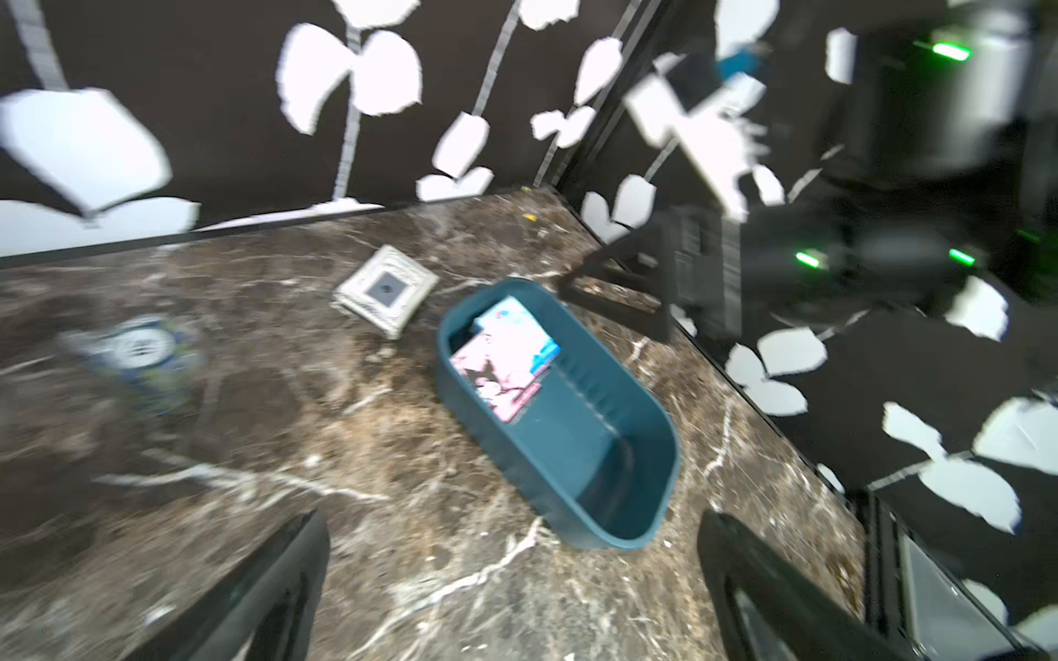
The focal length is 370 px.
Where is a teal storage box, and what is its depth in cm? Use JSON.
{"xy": [586, 450], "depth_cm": 39.5}
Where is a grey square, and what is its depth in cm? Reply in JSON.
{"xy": [387, 287], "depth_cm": 37.9}
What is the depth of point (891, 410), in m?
0.564
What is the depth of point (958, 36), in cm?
14.3
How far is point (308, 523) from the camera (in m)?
0.086
